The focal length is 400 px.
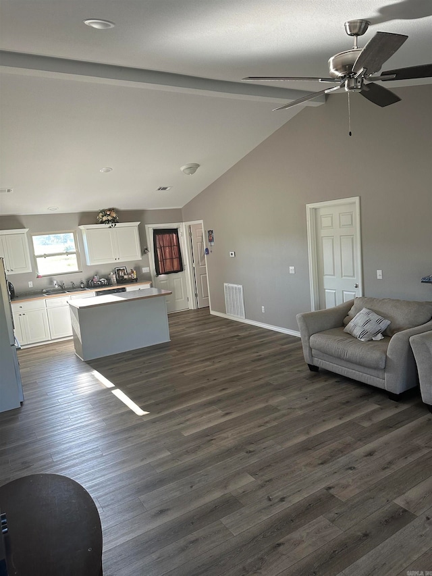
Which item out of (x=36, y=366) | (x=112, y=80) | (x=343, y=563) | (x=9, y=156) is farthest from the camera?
(x=36, y=366)

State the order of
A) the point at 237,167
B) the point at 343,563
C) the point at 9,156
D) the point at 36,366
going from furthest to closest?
the point at 237,167 → the point at 36,366 → the point at 9,156 → the point at 343,563

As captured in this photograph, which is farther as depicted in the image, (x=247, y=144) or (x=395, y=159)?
(x=247, y=144)

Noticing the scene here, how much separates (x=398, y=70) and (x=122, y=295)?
16.9ft

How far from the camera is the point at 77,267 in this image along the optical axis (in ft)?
26.7

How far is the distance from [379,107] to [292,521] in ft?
14.3

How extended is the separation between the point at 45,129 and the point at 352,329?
420 cm

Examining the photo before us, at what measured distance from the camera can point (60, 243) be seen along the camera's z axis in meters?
7.97

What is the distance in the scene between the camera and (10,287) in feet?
23.1

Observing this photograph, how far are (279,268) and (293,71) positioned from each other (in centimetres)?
336

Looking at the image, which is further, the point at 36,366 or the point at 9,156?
the point at 36,366

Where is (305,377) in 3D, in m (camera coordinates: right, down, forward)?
(1.03, 1.02, 4.62)

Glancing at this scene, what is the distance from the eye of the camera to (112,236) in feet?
26.9

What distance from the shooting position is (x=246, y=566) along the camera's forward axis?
2113 millimetres

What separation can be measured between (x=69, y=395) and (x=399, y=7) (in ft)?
15.6

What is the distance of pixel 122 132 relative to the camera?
5.17 metres

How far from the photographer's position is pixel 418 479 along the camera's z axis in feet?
8.71

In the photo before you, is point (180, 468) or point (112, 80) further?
point (112, 80)

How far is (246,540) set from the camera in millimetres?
2293

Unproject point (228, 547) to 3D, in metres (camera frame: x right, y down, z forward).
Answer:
(0.07, 1.45, 2.25)

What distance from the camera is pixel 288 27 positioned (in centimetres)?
263

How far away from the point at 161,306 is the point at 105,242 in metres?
2.29

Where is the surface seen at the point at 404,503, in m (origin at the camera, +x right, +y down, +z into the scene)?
(1.15, 1.31, 2.45)
